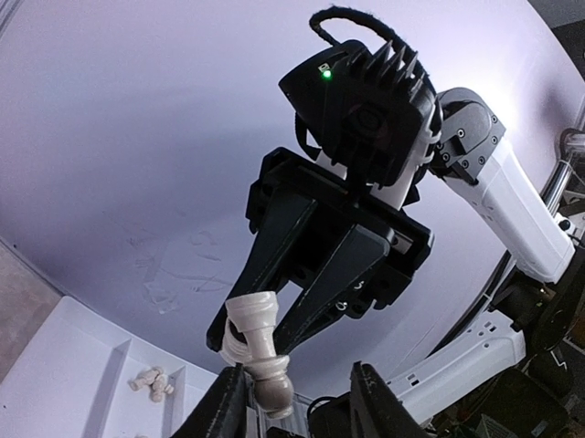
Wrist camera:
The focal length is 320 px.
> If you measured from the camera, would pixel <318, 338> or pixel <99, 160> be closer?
pixel <99, 160>
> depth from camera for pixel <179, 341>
approx. 48 centimetres
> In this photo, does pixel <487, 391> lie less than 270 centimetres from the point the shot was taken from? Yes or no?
yes
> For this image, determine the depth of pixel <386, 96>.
approx. 9 centimetres
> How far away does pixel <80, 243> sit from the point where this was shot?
approx. 43 centimetres
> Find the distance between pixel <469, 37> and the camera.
approx. 45 centimetres
